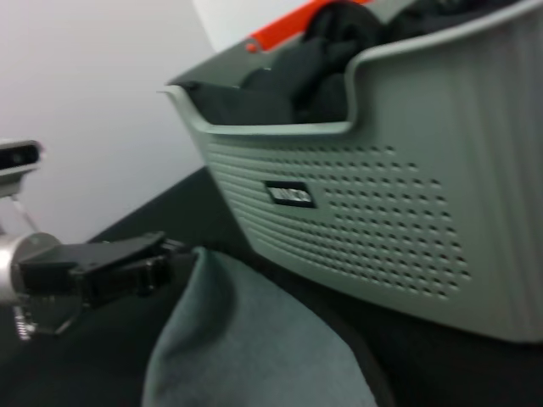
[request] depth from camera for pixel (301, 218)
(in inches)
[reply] 14.1 in.
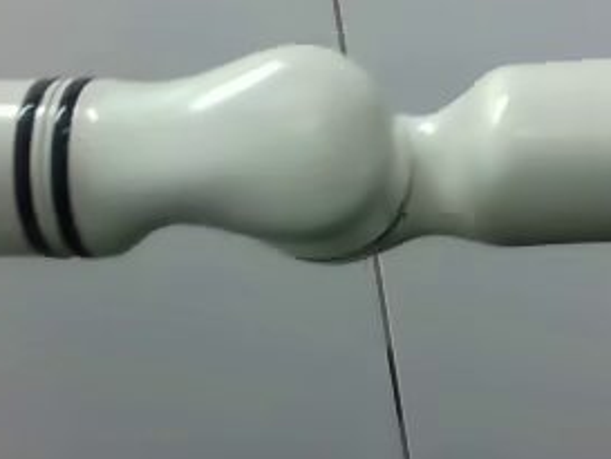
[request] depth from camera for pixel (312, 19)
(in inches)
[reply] 30.8 in.
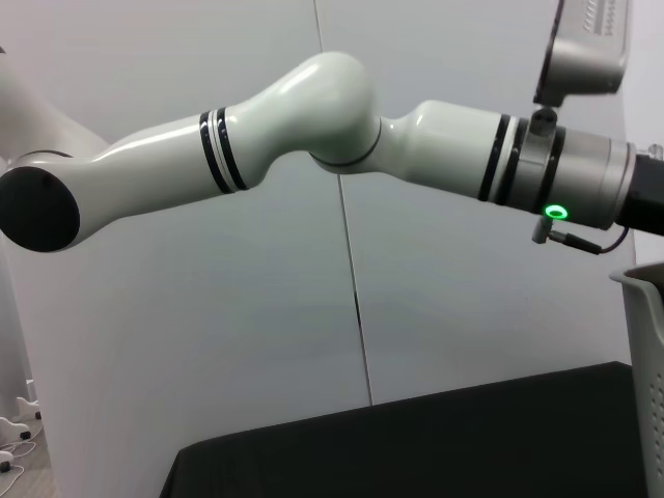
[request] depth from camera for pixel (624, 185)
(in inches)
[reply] 15.6 in.
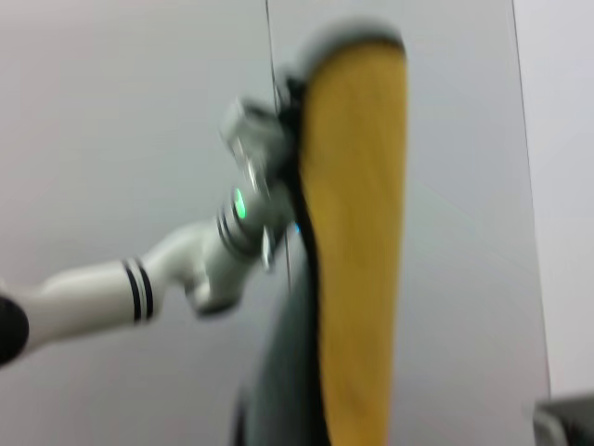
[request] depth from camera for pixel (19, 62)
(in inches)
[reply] 29.5 in.
